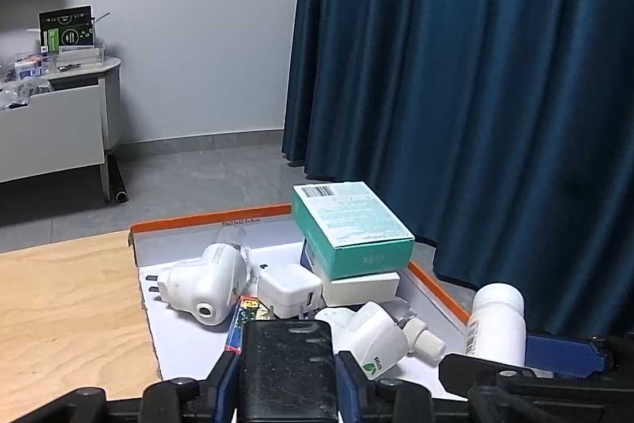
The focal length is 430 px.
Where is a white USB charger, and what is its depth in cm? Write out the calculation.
Position in the image: (289, 294)
Edge pixels: (256, 295), (322, 287)
Span in the image = sqrt((322 - 256)^2 + (295 - 287)^2) = 66 px
True span: about 5.2 cm
Distance = focal length * true span / span in the image = 430 * 5.2 / 66 = 33.9 cm
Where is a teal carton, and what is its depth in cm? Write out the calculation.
Position in the image: (350, 225)
Edge pixels: (306, 245), (390, 210)
Span in the image = sqrt((390 - 306)^2 + (245 - 210)^2) = 91 px
True span: about 7.6 cm
Distance = focal length * true span / span in the image = 430 * 7.6 / 91 = 35.9 cm
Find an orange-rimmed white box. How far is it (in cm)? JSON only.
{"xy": [197, 223], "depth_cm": 40.6}
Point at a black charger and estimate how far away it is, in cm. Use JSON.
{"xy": [288, 381], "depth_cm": 14.0}
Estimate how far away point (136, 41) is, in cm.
133.9
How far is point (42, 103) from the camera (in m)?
0.933
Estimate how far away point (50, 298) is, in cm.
35.3
